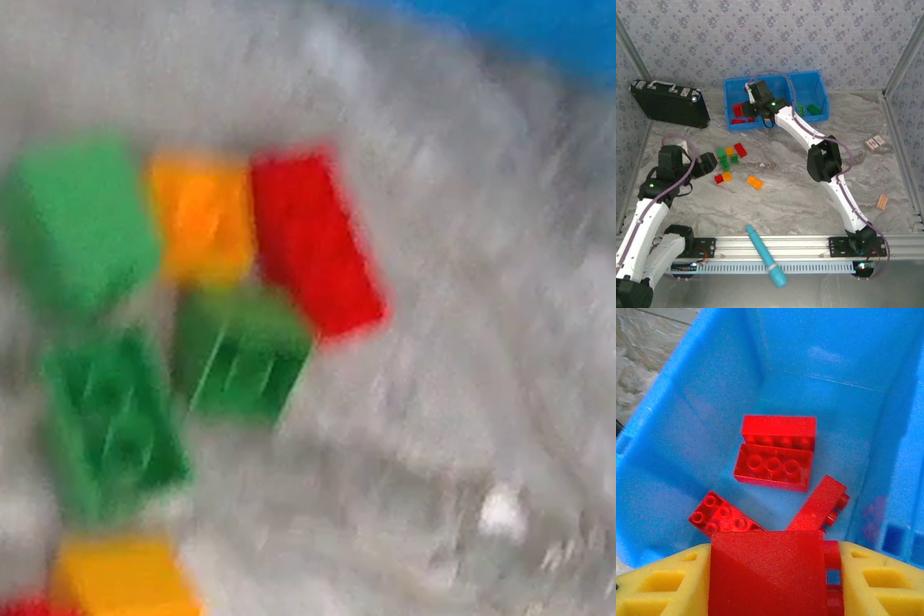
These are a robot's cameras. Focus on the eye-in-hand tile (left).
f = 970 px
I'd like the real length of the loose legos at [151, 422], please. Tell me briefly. End to end, the loose legos at [151, 422] spans about 1.9 in.
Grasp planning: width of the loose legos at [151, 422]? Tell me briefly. Edge to edge, the loose legos at [151, 422] spans 1.4 in.
